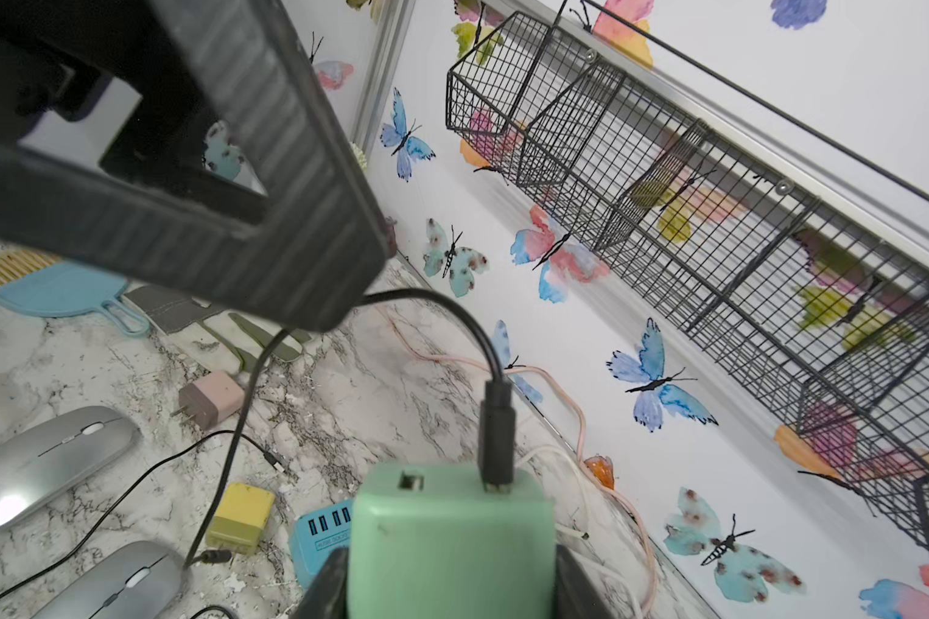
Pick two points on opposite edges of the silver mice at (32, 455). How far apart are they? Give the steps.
Real size: about 5.5 cm
Edges: (19, 434), (57, 494)
Apparent size = sqrt((57 - 19)^2 + (494 - 434)^2) = 71 px
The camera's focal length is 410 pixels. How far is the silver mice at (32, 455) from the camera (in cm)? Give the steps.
Distance from the camera = focal length * real size / apparent size = 410 * 5.5 / 71 = 31.8 cm
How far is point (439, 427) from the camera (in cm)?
52.4
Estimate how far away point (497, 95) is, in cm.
56.2
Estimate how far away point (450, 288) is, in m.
0.721
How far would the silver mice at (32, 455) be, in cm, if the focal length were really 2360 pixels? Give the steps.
Distance from the camera = focal length * real size / apparent size = 2360 * 5.5 / 71 = 182.8 cm
